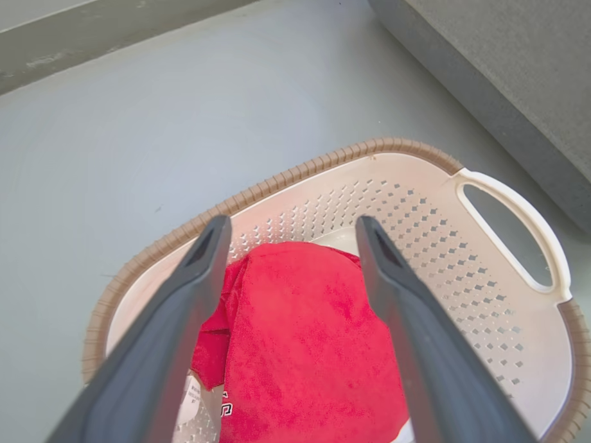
Pick the nearer of the spot at pixel column 241, row 221 and the spot at pixel column 518, row 69.
Answer:
the spot at pixel column 241, row 221
Between the spot at pixel column 241, row 221 and the spot at pixel column 513, row 291, what's the distance? (in cm)
Answer:
approximately 20.8 cm
Based on this photo, what's the distance between the spot at pixel column 518, row 69 and the spot at pixel column 301, row 130? (in cm)
Answer:
approximately 23.3 cm
